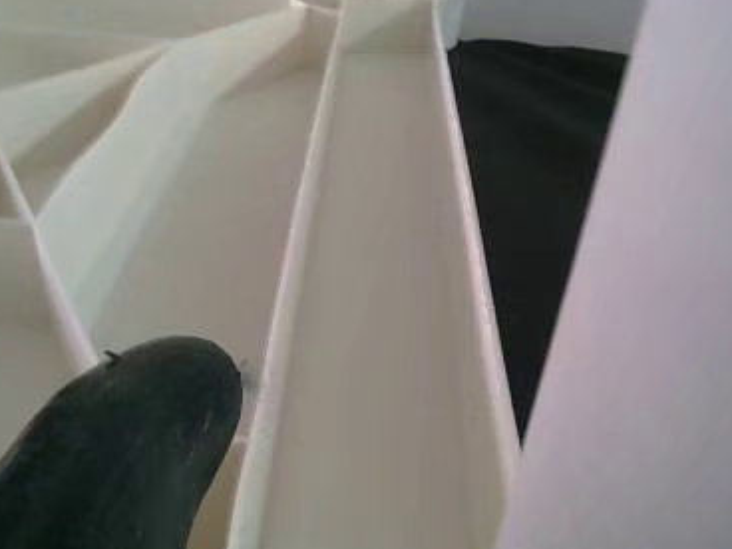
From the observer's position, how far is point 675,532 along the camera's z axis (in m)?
0.084

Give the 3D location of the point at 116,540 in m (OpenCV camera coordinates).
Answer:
(-0.020, 0.021, 0.065)

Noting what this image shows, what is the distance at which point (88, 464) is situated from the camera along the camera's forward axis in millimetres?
67

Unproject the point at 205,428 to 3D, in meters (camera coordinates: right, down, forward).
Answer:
(-0.017, 0.016, 0.086)

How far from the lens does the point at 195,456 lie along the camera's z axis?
0.082 m

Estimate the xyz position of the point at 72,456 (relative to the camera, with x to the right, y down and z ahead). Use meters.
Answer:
(-0.024, 0.015, 0.067)

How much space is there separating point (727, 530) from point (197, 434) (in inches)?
2.14

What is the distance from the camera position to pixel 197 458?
0.082 meters

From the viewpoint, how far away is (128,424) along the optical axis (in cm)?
7.3

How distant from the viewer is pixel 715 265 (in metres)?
0.081

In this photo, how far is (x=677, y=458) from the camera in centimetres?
8.4

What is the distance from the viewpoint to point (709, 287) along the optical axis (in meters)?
0.081

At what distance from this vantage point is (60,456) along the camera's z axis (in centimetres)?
6.7
